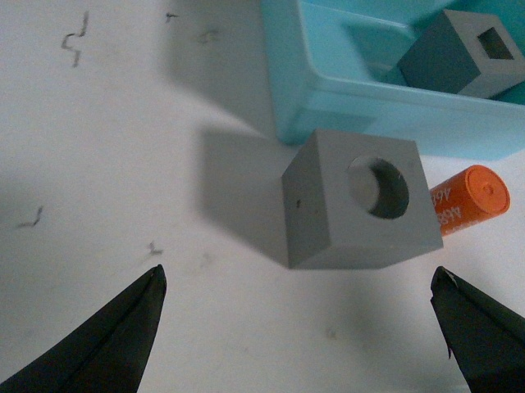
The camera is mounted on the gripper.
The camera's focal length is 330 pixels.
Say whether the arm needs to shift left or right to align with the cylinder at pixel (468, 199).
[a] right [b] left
a
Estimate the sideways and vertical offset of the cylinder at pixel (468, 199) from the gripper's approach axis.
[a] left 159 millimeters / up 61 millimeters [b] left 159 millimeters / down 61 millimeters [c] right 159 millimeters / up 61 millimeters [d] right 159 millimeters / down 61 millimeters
d
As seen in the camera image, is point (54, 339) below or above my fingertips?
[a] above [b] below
b
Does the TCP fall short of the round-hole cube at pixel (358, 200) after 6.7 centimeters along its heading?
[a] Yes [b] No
a
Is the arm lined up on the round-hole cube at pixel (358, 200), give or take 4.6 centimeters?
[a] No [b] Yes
a
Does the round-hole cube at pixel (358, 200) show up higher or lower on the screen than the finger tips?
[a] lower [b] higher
b
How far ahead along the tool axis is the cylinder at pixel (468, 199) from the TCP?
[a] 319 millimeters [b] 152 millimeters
b
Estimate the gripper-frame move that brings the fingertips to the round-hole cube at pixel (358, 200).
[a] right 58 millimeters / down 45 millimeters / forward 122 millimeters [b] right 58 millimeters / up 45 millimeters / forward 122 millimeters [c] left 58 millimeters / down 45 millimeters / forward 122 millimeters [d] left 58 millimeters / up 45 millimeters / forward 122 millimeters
a
